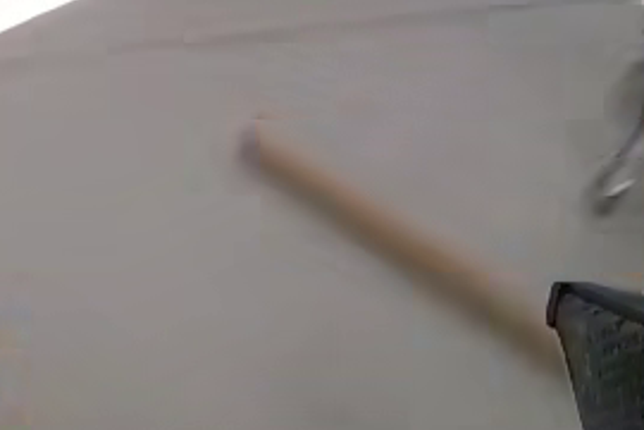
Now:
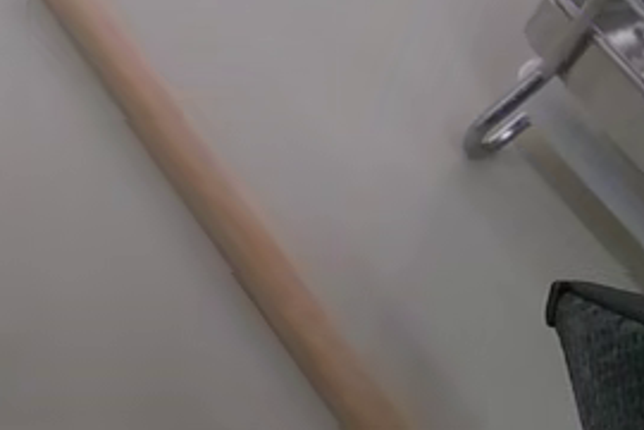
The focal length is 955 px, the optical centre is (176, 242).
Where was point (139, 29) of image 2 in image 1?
[329, 162]
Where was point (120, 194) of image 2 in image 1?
[351, 254]
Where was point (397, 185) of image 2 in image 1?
[550, 225]
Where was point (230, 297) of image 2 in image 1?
[451, 301]
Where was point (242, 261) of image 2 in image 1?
[452, 281]
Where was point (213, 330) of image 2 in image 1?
[447, 321]
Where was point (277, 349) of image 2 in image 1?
[498, 327]
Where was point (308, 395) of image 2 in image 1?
[531, 350]
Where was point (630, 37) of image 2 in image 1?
out of view
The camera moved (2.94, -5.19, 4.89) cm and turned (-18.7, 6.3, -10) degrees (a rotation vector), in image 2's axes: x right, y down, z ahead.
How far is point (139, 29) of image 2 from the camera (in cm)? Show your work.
Match in image 1: (329, 162)
Lens distortion: small
With the camera's turn undone = (329, 162) rotated by (18.7, -6.3, 10) degrees = (271, -147)
Shift in y = -147 - 29 = -176 px
Pixels from centre = -147 - 242 = -389 px
Depth = (focal length * move down - pixels from centre * move ahead) / shift = (955 * (-5.19) - (-389) * 4.89) / (-176) = (-4956.45 - (-1902.21)) / (-176) = -3054.24 / (-176) = 17.4 cm
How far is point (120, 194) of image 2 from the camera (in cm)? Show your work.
Match in image 1: (351, 254)
Lens distortion: small
With the camera's turn undone = (351, 254) rotated by (18.7, -6.3, 10) degrees = (272, -42)
Shift in y = -42 - 194 = -236 px
Pixels from centre = -42 - 242 = -284 px
Depth = (focal length * move down - pixels from centre * move ahead) / shift = (955 * (-5.19) - (-284) * 4.89) / (-236) = (-4956.45 - (-1388.76)) / (-236) = -3567.69 / (-236) = 15.1 cm
